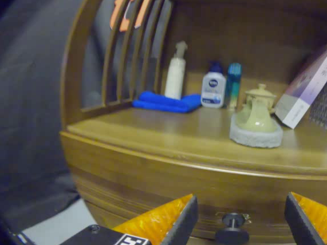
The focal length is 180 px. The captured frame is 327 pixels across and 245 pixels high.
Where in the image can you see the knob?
[232, 229]

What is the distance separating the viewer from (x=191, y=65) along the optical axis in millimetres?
502

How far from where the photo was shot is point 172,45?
51.1cm

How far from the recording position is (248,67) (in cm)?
43.5

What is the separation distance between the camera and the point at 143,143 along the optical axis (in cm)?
22.2

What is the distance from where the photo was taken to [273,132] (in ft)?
0.632

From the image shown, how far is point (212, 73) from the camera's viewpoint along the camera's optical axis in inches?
17.54

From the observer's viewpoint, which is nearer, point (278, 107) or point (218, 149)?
point (218, 149)

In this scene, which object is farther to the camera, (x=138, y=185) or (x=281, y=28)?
(x=281, y=28)

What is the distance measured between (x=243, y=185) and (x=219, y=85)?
34.5cm

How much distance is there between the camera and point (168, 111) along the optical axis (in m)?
0.400

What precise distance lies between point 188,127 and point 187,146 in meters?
0.081

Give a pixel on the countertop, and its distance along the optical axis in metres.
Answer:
[157,137], 0.242 metres

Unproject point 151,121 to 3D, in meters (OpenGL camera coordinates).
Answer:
(-0.021, 0.003, -0.324)

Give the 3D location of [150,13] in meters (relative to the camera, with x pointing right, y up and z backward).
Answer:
(-0.071, 0.318, -0.404)

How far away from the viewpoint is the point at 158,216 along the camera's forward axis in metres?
0.112

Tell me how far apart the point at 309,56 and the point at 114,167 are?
52.4 cm

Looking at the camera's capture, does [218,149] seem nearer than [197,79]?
Yes

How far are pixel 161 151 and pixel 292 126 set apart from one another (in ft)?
0.830
